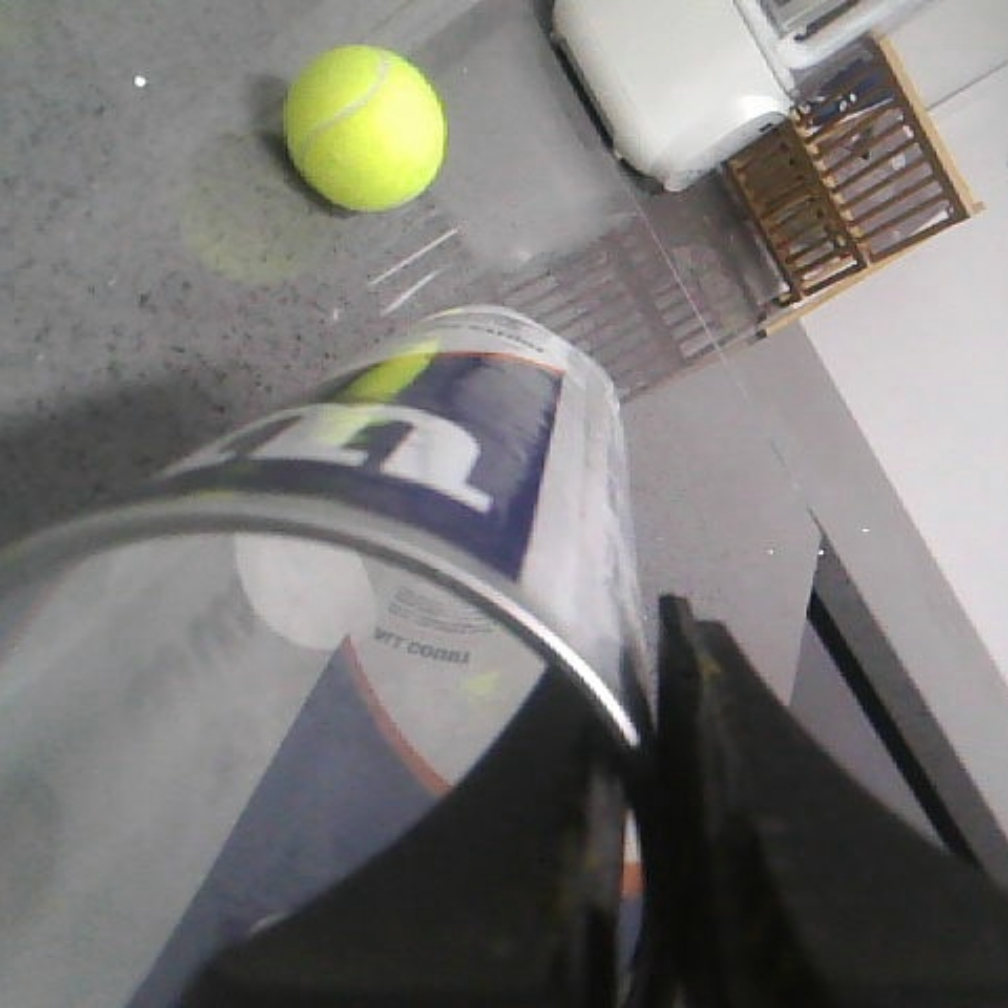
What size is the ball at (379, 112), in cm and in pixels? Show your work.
Physical size ≈ 6.5 cm
Endpoints: (309, 183), (419, 73)
Size in pixels = √((419 − 309)² + (183 − 73)²) = 156 px
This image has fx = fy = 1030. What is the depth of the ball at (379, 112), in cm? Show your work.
Distance = focal length × physical size ÷ size in pixels = 1030 × 6.5 ÷ 156 = 42.9 cm
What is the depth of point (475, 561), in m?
0.101
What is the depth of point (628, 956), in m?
0.097
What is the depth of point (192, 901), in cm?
13.7
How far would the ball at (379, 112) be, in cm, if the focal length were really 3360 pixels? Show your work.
Distance = focal length × physical size ÷ size in pixels = 3360 × 6.5 ÷ 156 = 140.0 cm
